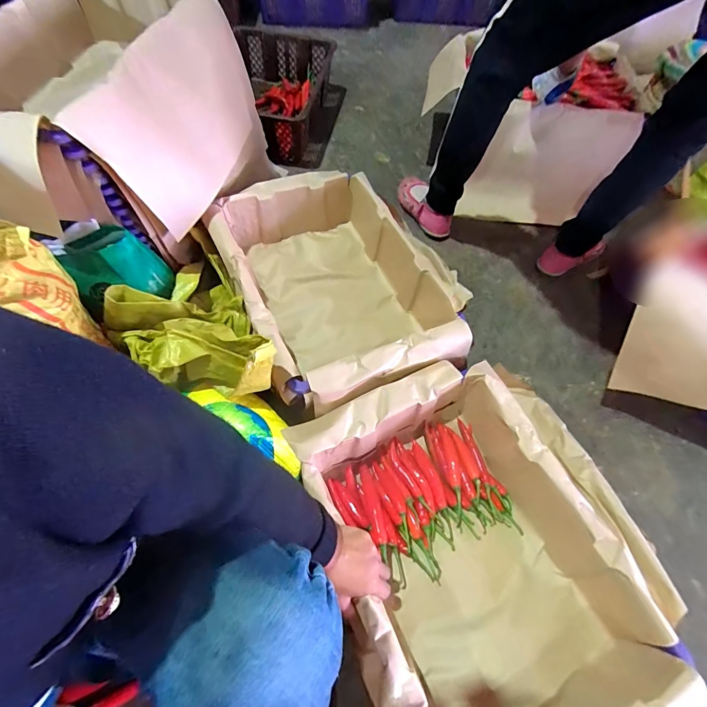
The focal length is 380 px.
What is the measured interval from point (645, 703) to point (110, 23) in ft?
4.784

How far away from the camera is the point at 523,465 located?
67.6 centimetres

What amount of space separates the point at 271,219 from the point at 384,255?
27.6 centimetres

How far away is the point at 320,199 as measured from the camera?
0.886 meters

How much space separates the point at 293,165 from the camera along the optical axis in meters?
1.181

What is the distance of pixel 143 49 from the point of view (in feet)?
2.281

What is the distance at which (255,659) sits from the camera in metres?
0.214

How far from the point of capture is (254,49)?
134.8 centimetres

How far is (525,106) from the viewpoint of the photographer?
979 millimetres

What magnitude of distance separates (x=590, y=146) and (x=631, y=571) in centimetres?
98.9

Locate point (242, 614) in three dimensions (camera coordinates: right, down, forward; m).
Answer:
(-0.067, 0.157, 0.229)

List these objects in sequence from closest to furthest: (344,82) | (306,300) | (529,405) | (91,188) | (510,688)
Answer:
(510,688), (91,188), (529,405), (306,300), (344,82)

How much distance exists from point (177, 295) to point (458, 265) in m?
0.653

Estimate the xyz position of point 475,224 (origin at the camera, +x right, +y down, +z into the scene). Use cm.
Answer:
(33.3, -35.4, 103.9)

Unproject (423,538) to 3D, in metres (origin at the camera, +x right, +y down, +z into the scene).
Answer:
(0.111, 0.294, 0.602)

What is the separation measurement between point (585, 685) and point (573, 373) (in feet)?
1.789

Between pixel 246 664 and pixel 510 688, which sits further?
pixel 510 688

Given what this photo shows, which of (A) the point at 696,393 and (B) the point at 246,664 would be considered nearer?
(B) the point at 246,664

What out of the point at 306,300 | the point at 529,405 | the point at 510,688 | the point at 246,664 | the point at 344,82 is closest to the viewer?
the point at 246,664

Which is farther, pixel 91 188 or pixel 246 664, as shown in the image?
pixel 91 188

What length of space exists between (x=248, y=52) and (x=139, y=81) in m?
0.809

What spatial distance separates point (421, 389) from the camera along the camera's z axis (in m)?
0.627

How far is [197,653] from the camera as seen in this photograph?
0.733 feet
